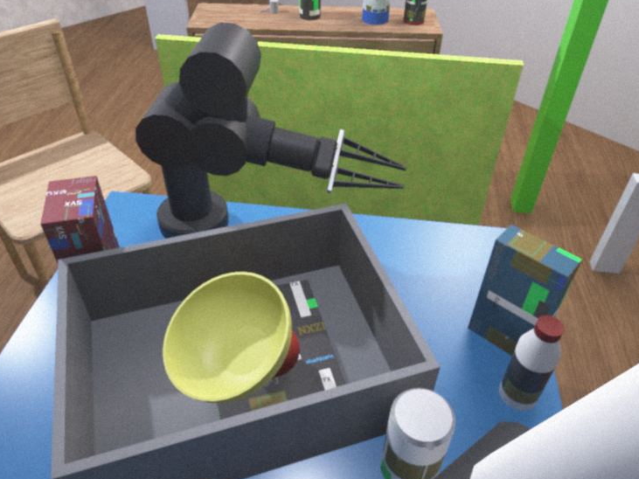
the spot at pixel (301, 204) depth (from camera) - 1.425 m
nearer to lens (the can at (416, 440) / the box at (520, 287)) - the can
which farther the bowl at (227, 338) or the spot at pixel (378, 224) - the spot at pixel (378, 224)
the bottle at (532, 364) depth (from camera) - 0.633 m
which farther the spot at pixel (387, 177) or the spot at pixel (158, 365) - the spot at pixel (387, 177)
